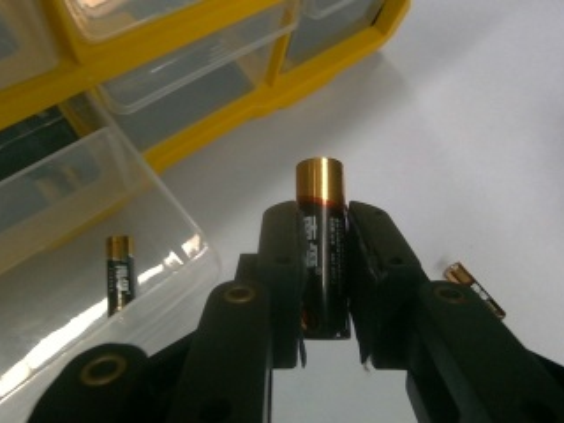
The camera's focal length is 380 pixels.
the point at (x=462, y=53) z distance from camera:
0.37 m
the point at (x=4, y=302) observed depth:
0.21 m
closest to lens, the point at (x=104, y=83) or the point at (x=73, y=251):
The point at (x=104, y=83)
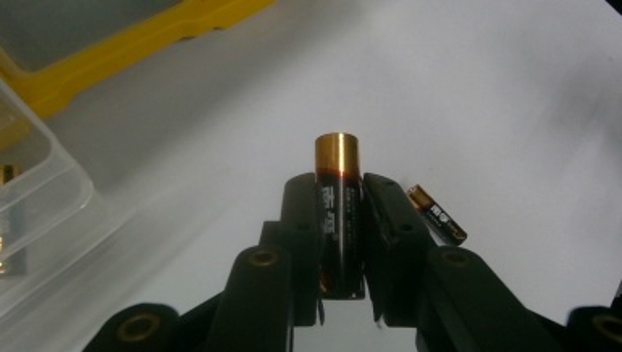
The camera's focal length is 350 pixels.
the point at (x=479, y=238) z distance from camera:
0.26 m
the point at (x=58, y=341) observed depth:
0.16 m
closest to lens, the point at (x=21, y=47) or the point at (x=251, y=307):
The point at (x=251, y=307)
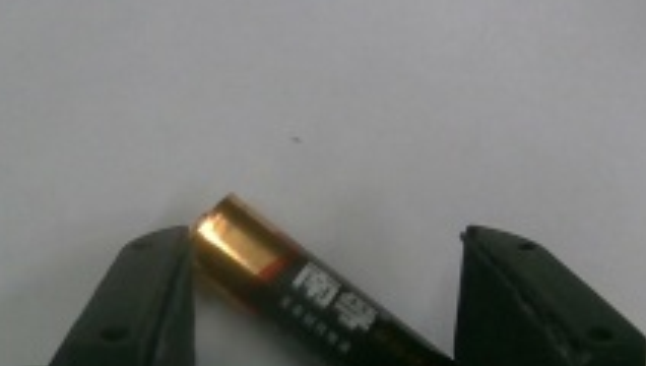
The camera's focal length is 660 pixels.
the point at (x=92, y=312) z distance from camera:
0.07 m
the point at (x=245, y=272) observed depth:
0.10 m
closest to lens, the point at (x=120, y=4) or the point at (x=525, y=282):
The point at (x=525, y=282)
